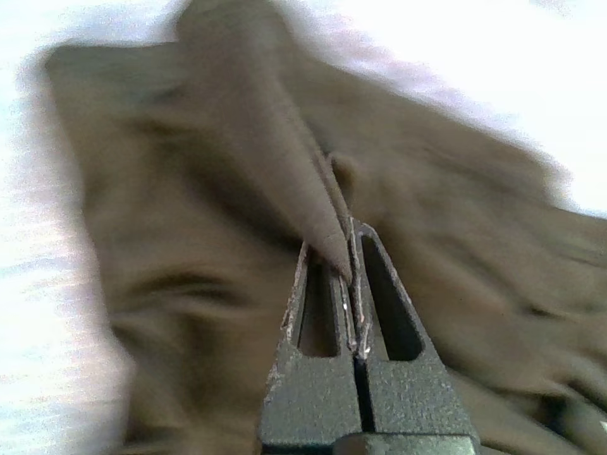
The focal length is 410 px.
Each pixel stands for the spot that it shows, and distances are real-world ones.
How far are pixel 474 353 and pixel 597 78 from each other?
0.497 ft

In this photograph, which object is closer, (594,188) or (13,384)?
(13,384)

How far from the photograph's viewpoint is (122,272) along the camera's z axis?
0.159 meters

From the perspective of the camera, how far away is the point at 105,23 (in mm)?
159

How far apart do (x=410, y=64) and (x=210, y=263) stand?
0.411ft

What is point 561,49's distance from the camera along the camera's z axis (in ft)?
0.640

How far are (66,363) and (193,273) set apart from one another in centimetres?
6.7

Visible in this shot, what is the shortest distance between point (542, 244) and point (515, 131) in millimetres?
58

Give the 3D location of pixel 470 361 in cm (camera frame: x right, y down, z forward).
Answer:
(7.9, 6.3, 19.0)

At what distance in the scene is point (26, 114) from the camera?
0.507 ft

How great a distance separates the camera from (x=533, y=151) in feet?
0.665

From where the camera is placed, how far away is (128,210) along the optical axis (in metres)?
0.161

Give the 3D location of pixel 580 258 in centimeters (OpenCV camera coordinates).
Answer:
(14.1, 1.6, 20.5)

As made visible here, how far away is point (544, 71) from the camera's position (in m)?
0.196

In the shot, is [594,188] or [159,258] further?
[594,188]

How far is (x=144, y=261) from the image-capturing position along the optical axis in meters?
0.158

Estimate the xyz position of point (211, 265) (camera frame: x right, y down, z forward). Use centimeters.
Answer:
(-3.6, 1.5, 16.0)

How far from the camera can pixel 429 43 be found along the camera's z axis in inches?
7.24

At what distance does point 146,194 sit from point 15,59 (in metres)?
0.069

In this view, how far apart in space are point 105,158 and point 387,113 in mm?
119
